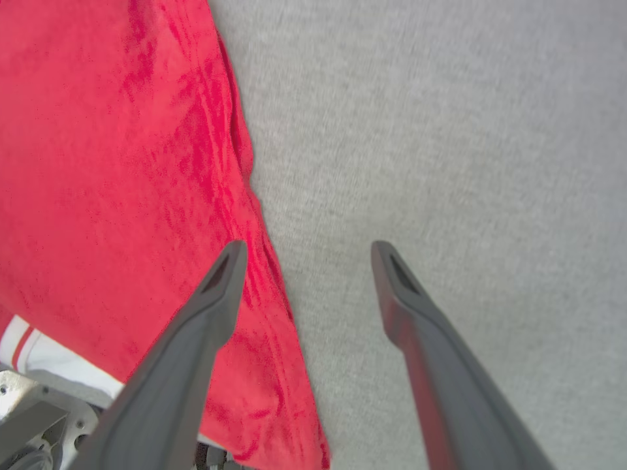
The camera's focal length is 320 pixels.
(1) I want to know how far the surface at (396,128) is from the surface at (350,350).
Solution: about 129 mm
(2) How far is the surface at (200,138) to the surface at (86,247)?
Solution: about 87 mm
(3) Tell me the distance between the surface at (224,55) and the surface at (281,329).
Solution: about 155 mm
